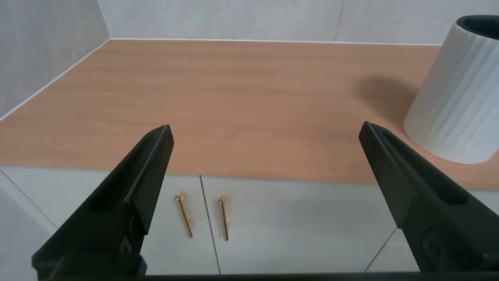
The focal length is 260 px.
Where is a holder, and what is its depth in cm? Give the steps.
Location: (460, 94)
Endpoints: (451, 28), (451, 160)
Span in the image = 160 - 28 = 132 px
Actual span: about 21.1 cm
Depth = focal length * actual span / span in the image = 260 * 21.1 / 132 = 41.6 cm
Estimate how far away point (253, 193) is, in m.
0.472
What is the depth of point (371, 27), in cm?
82.0
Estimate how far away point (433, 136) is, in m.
0.433
